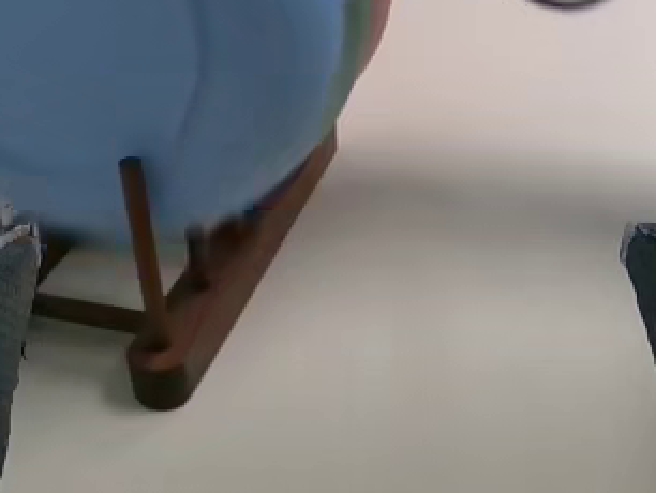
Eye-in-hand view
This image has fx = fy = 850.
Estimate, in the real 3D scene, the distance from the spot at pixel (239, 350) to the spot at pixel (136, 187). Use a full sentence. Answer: The spot at pixel (239, 350) and the spot at pixel (136, 187) sit about 0.082 m from each other.
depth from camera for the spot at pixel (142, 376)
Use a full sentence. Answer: The depth of the spot at pixel (142, 376) is 0.294 m.
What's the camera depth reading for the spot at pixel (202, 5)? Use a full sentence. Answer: Looking through the camera, the spot at pixel (202, 5) is about 0.230 m away.
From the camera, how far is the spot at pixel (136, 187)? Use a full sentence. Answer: From the lens, the spot at pixel (136, 187) is about 0.276 m away.
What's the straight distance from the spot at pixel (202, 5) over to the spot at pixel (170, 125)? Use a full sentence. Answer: The Euclidean distance from the spot at pixel (202, 5) to the spot at pixel (170, 125) measures 0.047 m.
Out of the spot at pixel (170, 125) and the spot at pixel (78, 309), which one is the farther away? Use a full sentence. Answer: In this photo, of the spot at pixel (170, 125) and the spot at pixel (78, 309), the more distant one is the spot at pixel (78, 309).
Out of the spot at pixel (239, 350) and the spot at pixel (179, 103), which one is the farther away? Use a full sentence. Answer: Checking the spot at pixel (239, 350) against the spot at pixel (179, 103), the farther from the camera turns out to be the spot at pixel (239, 350).
